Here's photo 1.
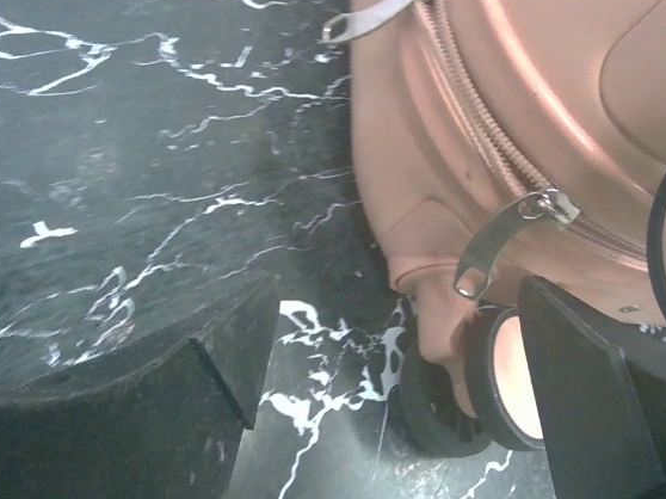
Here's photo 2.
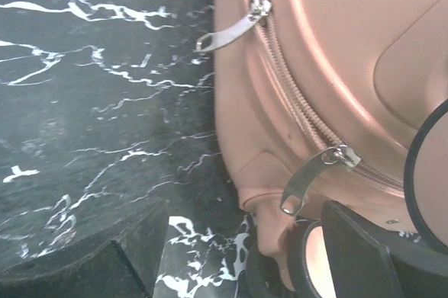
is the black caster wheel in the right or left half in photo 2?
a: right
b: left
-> a
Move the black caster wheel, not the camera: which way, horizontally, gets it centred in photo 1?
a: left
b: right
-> a
